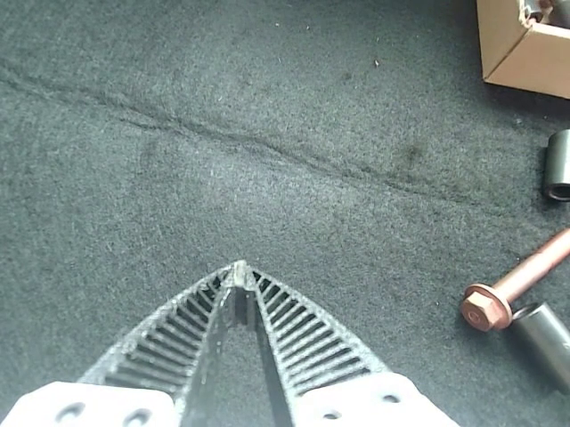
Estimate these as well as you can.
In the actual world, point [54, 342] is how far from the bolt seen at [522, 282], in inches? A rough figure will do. roughly 7 in
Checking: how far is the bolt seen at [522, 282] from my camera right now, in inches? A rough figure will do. roughly 6 in
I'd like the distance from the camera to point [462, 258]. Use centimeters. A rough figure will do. roughly 18 cm
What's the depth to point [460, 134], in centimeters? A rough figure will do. roughly 20 cm
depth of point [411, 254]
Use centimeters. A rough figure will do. roughly 18 cm
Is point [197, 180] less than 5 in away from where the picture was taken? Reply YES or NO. NO
